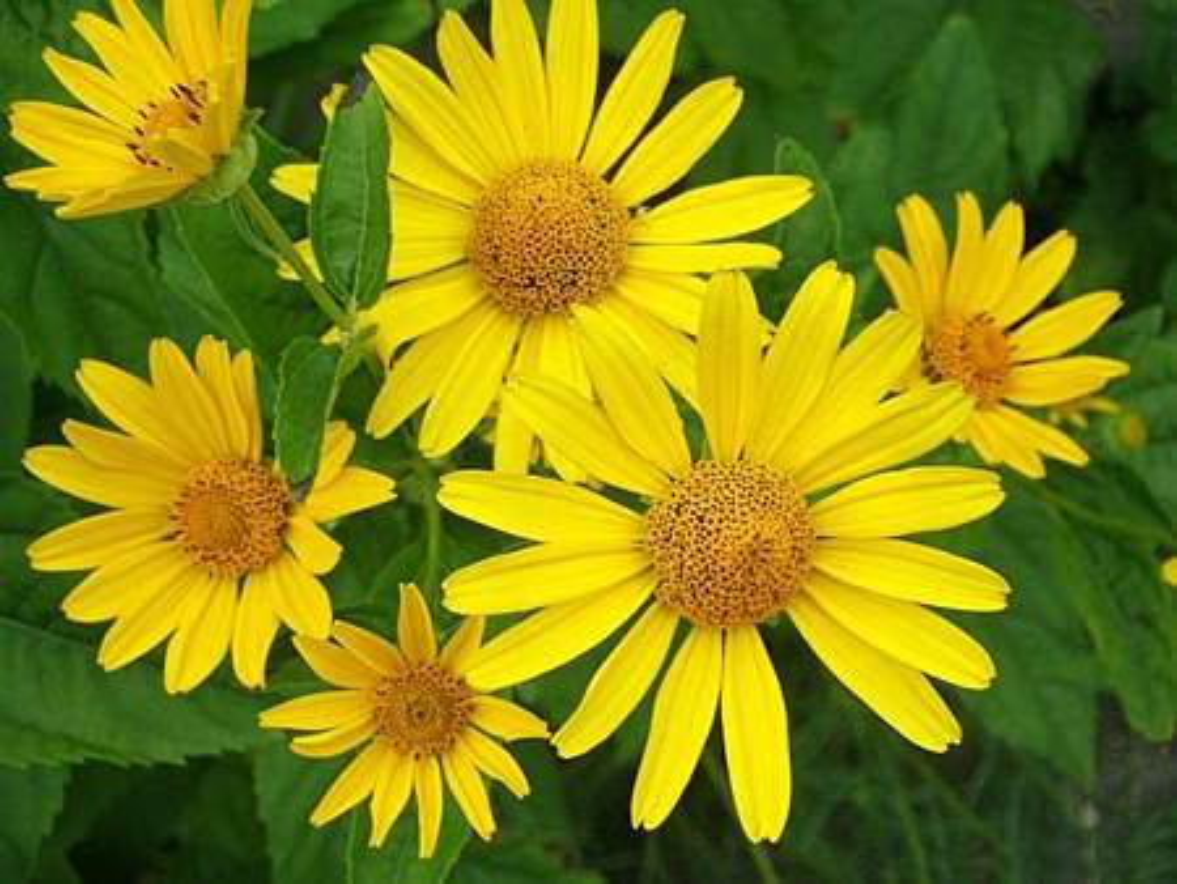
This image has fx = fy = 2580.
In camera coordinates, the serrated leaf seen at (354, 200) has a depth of 30.8cm.
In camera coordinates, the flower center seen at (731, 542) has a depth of 31.8cm.
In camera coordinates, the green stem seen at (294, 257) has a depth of 31.4cm.
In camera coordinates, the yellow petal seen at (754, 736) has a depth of 32.1cm.
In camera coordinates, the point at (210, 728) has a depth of 35.2cm.
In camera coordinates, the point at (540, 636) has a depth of 31.6cm.
